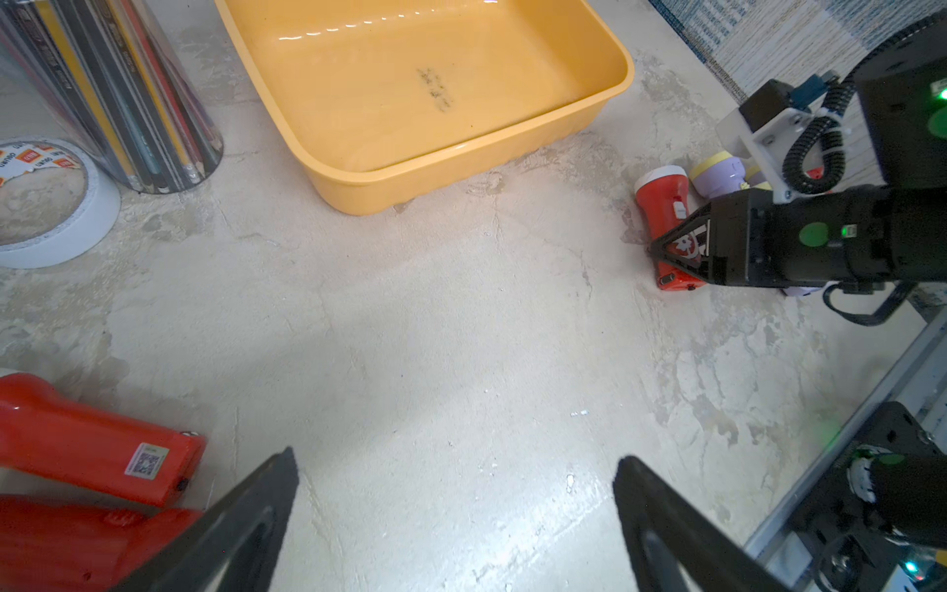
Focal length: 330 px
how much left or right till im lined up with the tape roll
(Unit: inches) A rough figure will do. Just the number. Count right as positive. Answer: -11
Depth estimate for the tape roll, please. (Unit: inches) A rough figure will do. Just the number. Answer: 9
